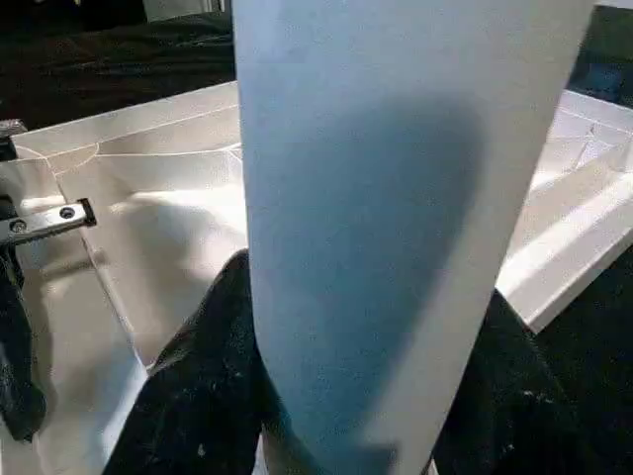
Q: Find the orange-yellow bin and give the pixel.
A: I can't find the orange-yellow bin in this picture.
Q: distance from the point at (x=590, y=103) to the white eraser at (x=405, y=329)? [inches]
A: I can't find the white eraser in this picture.
